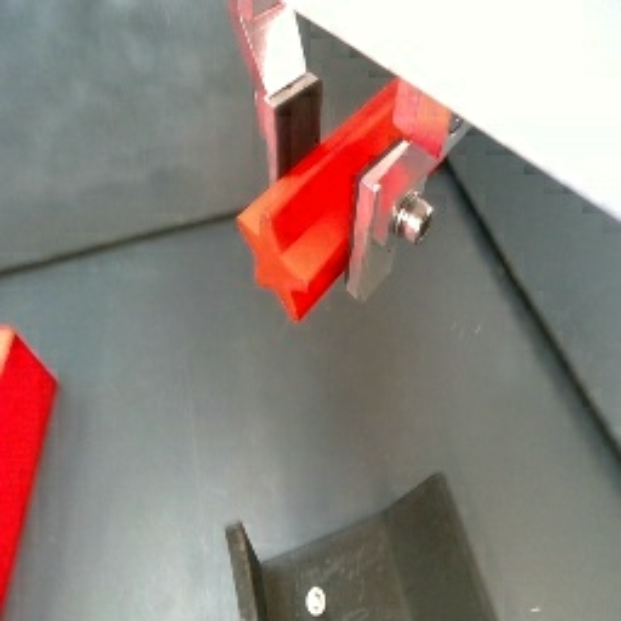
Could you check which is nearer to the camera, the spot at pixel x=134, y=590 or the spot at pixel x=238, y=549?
the spot at pixel x=238, y=549
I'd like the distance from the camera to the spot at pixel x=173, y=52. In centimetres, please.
29.4 cm
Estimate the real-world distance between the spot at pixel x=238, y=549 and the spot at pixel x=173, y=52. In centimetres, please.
27.7 cm
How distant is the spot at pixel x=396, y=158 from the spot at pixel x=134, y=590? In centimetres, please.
21.1 cm
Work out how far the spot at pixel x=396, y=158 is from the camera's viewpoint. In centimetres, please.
11.4 cm
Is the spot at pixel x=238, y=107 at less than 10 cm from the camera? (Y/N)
N
